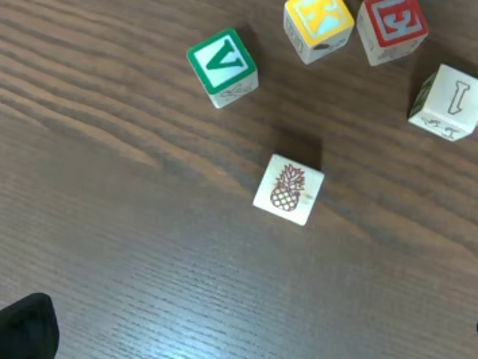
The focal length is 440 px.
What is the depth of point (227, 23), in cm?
27.6
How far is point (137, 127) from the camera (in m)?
0.269
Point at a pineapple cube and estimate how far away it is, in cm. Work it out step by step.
Position in the image: (289, 189)
Edges: (263, 179), (314, 200)
Apparent span = sqrt((314 - 263)**2 + (200 - 179)**2) = 55 px
Real span ~ 2.9 cm
Depth = focal length * real span / apparent span = 440 * 2.9 / 55 = 23.2 cm
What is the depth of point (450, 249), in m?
0.258
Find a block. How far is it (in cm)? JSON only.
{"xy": [319, 20], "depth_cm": 24.3}
